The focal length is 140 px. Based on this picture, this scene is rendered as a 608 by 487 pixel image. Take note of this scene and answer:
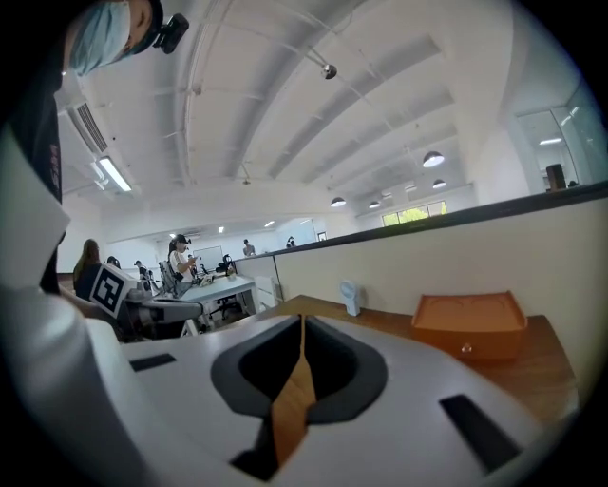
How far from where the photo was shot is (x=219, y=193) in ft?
12.246

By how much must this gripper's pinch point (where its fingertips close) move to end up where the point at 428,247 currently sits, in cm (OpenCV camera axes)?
(33.7, -4.2, 20.7)

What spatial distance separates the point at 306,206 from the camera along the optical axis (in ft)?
16.624

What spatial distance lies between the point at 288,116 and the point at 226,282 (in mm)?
3329

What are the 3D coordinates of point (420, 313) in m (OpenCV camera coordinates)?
(0.271, 0.165, 0.265)

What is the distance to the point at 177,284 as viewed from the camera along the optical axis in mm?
1504

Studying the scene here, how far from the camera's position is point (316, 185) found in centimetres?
542.7

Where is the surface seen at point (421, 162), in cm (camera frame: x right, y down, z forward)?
(419.0, -295.6, 393.0)

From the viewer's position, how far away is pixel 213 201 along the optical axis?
3.616 metres

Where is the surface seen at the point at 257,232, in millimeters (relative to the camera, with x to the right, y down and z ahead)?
(-1785, -413, 5166)

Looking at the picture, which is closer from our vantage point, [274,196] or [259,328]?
[259,328]

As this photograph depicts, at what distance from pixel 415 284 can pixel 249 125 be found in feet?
11.841

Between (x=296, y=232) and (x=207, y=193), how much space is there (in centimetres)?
336.3

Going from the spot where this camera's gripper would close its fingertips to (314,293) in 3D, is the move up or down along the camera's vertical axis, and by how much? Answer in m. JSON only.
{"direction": "down", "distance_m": 0.209}

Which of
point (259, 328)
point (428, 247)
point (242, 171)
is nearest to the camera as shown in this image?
point (259, 328)

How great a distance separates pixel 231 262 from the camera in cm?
242.3

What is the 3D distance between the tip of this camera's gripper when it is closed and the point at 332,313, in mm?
490

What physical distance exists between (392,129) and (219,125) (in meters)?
4.131

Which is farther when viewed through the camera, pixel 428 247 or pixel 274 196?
pixel 274 196

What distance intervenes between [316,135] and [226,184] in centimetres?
293.0

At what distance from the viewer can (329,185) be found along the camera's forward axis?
5.503 metres

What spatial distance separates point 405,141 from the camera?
3161 mm

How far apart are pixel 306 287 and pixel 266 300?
1.500 ft

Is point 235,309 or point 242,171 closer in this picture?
point 235,309

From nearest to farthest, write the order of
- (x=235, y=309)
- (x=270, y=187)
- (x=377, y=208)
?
(x=235, y=309)
(x=270, y=187)
(x=377, y=208)

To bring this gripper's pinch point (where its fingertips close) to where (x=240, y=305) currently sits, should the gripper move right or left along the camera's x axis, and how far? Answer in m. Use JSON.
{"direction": "left", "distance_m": 1.257}

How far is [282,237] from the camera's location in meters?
5.307
